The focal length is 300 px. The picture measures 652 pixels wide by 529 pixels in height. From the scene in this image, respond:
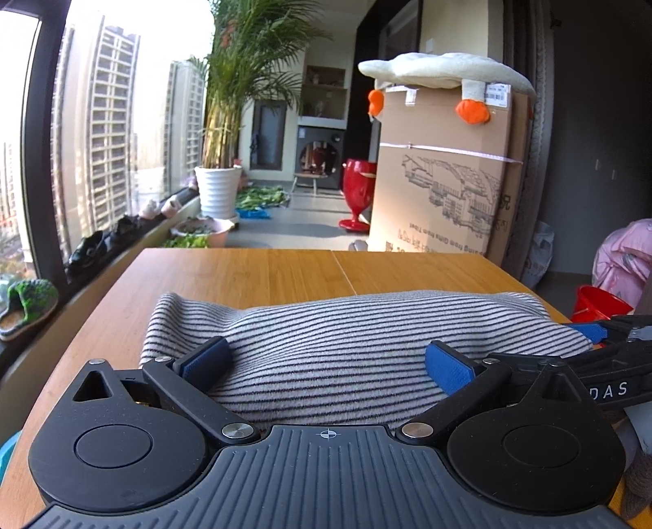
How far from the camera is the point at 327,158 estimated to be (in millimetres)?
3883

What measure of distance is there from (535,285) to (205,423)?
184.1 centimetres

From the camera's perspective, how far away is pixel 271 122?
3636mm

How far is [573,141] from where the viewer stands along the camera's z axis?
135.7 cm

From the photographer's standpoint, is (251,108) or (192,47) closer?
(192,47)

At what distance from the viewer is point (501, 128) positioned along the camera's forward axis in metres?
0.62

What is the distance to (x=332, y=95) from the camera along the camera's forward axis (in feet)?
12.21

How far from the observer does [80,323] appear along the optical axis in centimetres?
73.5

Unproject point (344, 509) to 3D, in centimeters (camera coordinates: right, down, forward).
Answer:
(0.3, 4.0, 3.8)

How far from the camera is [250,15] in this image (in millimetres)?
1467

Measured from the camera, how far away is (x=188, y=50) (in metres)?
1.80

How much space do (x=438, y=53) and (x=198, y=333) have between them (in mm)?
1780

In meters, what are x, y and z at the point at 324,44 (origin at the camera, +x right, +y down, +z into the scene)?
(-0.022, -3.009, 3.301)

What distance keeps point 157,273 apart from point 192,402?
29.8 cm

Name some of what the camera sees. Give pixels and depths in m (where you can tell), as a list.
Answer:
- plush toy [444, 73]: 0.633 m
- wooden table [253, 273]: 0.348 m
- red stool [359, 195]: 2.197 m
- potted palm [218, 191]: 1.895 m
- red bucket [599, 303]
- tall cardboard box [444, 175]: 0.808 m

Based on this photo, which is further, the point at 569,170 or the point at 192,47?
the point at 192,47

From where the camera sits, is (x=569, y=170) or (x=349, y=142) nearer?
(x=569, y=170)

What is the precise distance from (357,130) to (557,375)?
4.14 m
